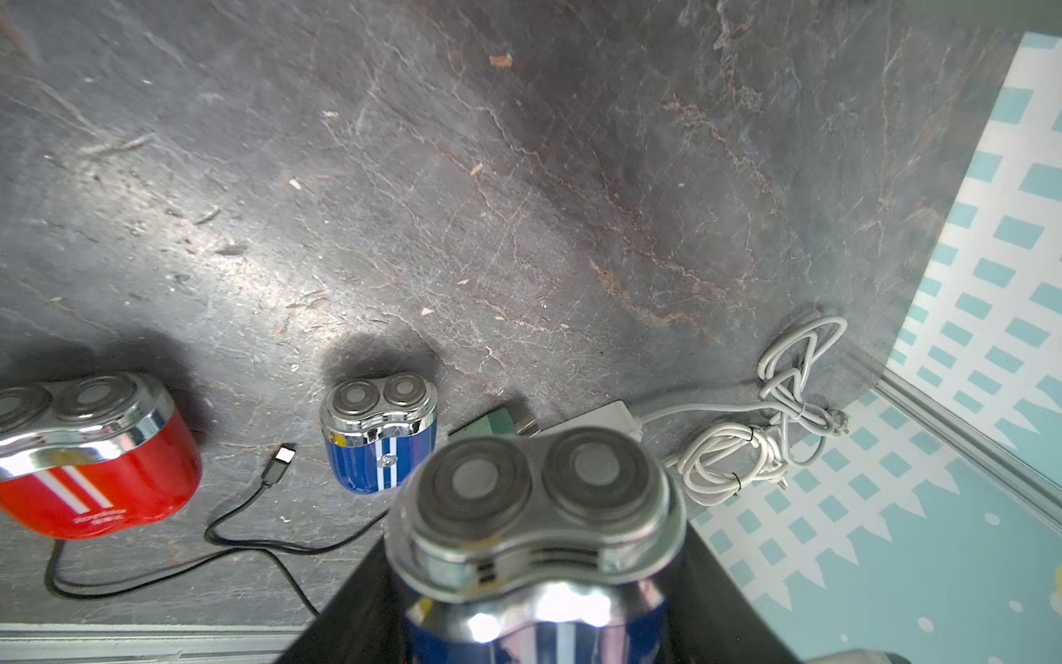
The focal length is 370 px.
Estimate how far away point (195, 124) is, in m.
0.119
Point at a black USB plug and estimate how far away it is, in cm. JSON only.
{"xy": [278, 464], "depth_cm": 20.3}
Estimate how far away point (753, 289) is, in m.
0.305
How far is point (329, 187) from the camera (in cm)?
14.4
